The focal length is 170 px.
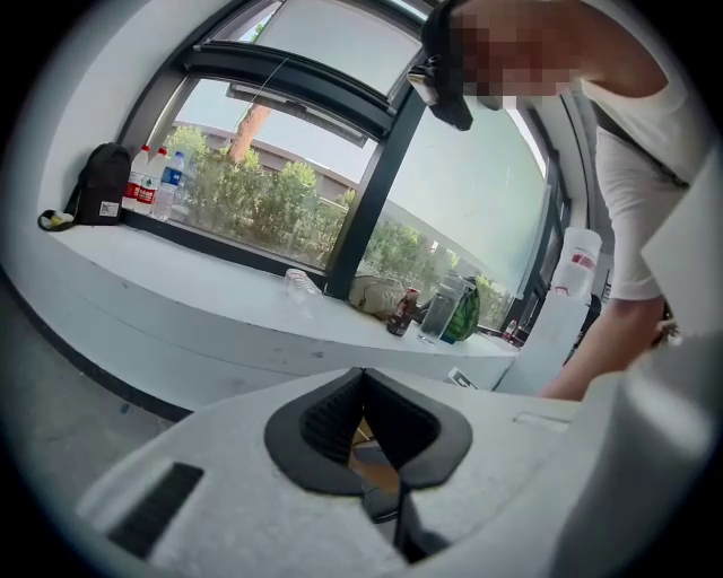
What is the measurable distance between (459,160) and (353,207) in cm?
65.9

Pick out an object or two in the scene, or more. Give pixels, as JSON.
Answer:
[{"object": "black backpack", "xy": [102, 182]}]

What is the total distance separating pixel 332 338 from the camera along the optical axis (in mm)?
321

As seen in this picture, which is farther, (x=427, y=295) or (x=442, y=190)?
(x=427, y=295)

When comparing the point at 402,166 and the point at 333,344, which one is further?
the point at 402,166

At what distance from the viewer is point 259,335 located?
0.258 meters

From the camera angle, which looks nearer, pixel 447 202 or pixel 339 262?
pixel 339 262

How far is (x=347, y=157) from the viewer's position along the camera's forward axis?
0.536m

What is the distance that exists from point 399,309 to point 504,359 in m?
0.798

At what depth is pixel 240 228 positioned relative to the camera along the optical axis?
49.8 cm

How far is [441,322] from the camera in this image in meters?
0.491

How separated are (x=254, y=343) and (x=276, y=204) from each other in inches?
18.61

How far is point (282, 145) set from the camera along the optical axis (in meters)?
0.460

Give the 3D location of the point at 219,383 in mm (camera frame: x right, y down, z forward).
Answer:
(-284, 195, 253)

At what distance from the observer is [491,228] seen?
0.898 metres

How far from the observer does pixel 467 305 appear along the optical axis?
654 mm

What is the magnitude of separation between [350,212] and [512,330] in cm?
163.6

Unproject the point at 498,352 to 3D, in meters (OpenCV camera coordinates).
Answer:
(0.717, 0.354, 0.727)
